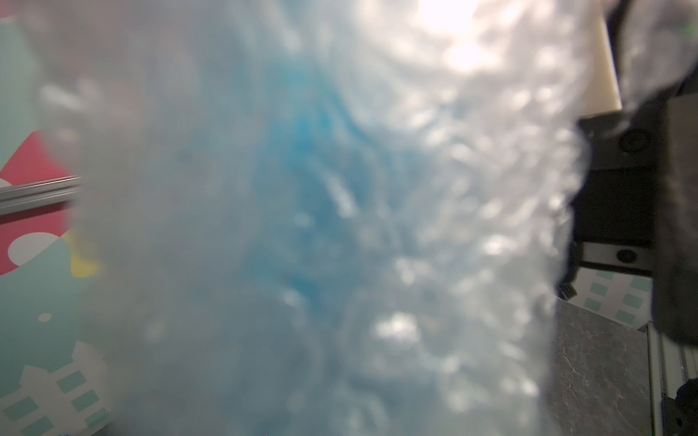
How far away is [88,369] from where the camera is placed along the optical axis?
458mm

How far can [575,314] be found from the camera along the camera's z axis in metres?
0.606

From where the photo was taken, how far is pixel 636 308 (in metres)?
0.574

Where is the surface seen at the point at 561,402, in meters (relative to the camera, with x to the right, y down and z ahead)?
(0.381, 0.326, 0.444)

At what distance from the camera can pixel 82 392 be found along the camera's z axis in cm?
45.8

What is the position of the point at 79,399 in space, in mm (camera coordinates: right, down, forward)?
(-514, 332, 458)

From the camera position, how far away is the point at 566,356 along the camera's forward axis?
0.518 metres

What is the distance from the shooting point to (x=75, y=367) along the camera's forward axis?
44.4 centimetres

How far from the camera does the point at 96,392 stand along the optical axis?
18.62 inches

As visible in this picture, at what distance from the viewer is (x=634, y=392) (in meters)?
0.448

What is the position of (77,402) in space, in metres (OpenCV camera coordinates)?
(-0.516, 0.336, 0.457)

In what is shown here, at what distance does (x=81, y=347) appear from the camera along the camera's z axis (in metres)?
0.444
